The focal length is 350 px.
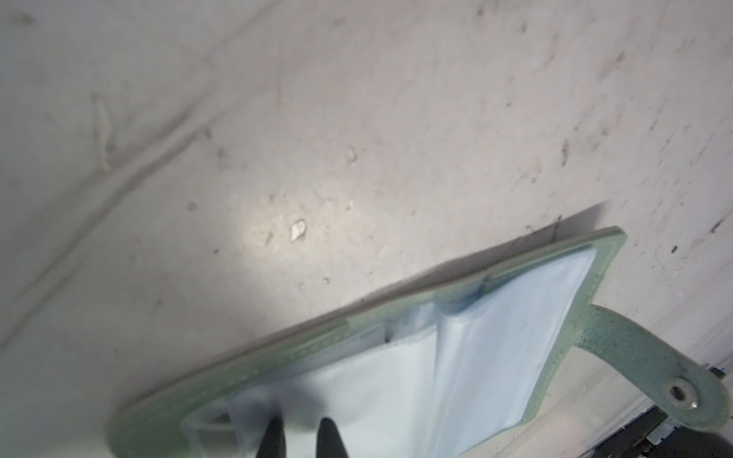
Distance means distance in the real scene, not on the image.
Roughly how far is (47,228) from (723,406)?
19.1 cm

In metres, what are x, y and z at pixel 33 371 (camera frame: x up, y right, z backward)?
(-0.024, -0.059, -0.053)

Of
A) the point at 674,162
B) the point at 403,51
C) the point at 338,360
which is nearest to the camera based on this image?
the point at 403,51

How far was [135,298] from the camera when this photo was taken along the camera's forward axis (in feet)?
0.19

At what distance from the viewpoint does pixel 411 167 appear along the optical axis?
0.251 ft

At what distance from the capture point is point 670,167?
0.13 metres

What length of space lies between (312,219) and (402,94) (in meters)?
0.03

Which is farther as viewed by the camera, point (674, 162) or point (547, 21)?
point (674, 162)

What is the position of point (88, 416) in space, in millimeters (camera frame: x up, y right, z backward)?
(-36, -57, -63)

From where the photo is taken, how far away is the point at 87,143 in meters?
0.04

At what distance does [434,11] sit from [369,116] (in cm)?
1.9

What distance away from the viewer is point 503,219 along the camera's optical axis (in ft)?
0.33

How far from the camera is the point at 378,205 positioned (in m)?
0.08

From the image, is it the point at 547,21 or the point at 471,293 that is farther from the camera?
the point at 471,293

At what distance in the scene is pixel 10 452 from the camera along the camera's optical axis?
0.188 feet

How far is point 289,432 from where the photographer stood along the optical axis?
3.70 inches

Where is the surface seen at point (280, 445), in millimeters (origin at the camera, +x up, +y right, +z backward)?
(-47, -20, -79)

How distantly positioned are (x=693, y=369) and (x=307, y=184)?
147 millimetres

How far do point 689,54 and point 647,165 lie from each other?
0.03m

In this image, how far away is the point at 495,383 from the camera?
0.14 metres

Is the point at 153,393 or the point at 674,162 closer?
the point at 153,393

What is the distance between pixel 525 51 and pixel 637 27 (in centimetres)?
3.4

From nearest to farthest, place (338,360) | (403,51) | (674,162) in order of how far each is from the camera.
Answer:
1. (403,51)
2. (338,360)
3. (674,162)
